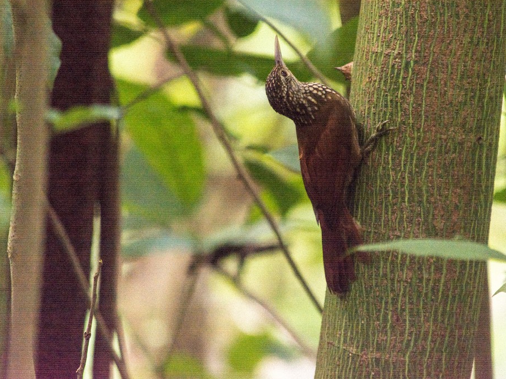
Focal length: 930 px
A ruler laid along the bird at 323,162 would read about 22.1 centimeters.
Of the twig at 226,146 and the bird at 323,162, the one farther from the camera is the twig.
